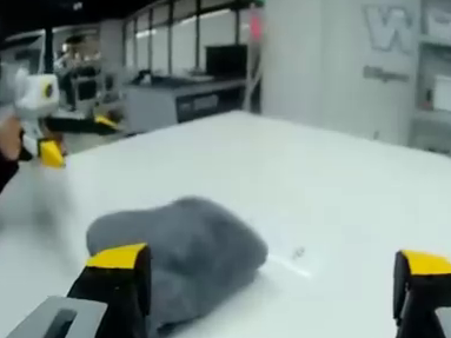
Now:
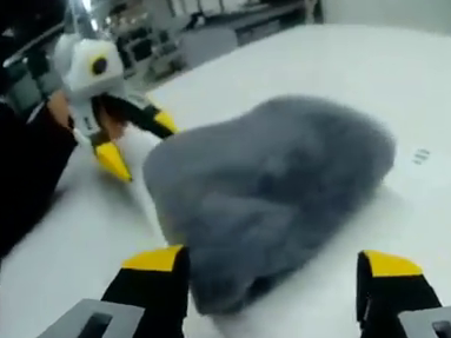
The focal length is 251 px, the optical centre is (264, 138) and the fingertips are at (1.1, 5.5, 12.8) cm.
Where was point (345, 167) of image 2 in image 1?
[229, 260]
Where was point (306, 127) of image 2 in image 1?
[206, 226]
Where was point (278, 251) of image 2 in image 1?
[177, 306]
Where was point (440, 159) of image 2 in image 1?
[313, 256]
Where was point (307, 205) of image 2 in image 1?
[201, 280]
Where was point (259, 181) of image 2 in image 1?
[169, 260]
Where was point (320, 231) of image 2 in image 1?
[208, 298]
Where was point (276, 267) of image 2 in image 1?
[176, 318]
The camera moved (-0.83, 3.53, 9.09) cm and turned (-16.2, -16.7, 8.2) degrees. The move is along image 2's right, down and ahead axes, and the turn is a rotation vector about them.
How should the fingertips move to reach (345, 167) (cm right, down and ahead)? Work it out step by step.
Match in image 1: (229, 260)
Lens distortion: too large to triangulate
Depth by eye ~ 16.7 cm
Right of the camera ~ 5.6 cm
Down from the camera ~ 2.0 cm
Offset = (right, down, depth) - fingertips = (5.6, 2.0, 16.7) - (1.1, 5.5, 12.8) = (4.5, -3.5, 3.9) cm
Is that point where the fingertips would close? no
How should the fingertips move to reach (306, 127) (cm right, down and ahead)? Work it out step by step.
Match in image 1: (206, 226)
Lens distortion: too large to triangulate
Depth by eye ~ 19.4 cm
Right of the camera = (x - centre x) * depth / focal length = (306 - 264) * 19.4 / 251 = 3.2 cm
Down from the camera = (y - centre y) * depth / focal length = (127 - 138) * 19.4 / 251 = -0.9 cm
Offset = (right, down, depth) - fingertips = (3.2, -0.9, 19.4) - (1.1, 5.5, 12.8) = (2.1, -6.4, 6.6) cm
Is that point where the fingertips would close? no
